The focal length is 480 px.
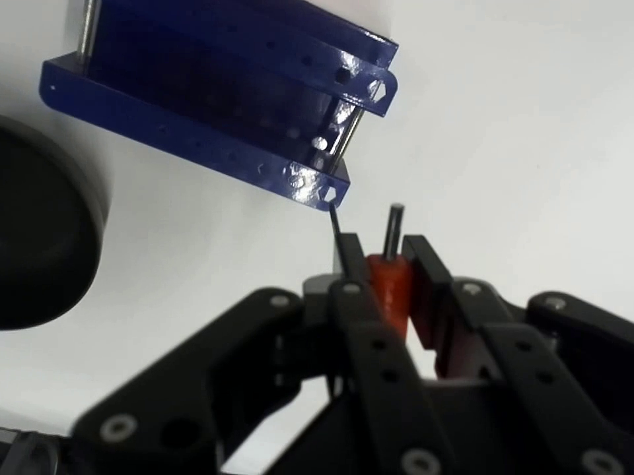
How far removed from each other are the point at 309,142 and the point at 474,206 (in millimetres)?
152

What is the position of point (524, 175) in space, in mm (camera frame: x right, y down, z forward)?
(168, -51, 401)

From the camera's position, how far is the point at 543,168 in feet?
1.309

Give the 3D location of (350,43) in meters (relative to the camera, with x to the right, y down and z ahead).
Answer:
(0.020, -0.120, 0.302)

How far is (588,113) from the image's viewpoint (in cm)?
38.0

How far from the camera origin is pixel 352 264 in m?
0.143

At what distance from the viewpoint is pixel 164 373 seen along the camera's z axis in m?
0.090

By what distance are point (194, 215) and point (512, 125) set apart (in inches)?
10.40

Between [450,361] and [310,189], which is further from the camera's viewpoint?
[310,189]

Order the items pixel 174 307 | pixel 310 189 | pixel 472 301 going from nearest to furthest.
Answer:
pixel 472 301 < pixel 310 189 < pixel 174 307

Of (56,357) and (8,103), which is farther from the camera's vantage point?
(56,357)

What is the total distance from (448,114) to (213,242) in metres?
0.218

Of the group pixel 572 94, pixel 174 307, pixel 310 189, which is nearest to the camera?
pixel 310 189

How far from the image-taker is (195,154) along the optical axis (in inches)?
12.24

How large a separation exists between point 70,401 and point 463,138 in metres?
0.460

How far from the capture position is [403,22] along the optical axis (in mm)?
344

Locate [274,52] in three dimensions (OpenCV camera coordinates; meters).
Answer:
(-0.026, -0.112, 0.294)

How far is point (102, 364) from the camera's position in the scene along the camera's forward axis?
1.556ft

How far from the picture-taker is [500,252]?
1.422 feet

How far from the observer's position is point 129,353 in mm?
470

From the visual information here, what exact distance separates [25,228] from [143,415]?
388 millimetres

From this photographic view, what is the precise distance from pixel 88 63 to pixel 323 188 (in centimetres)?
17.7

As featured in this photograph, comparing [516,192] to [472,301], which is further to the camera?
[516,192]
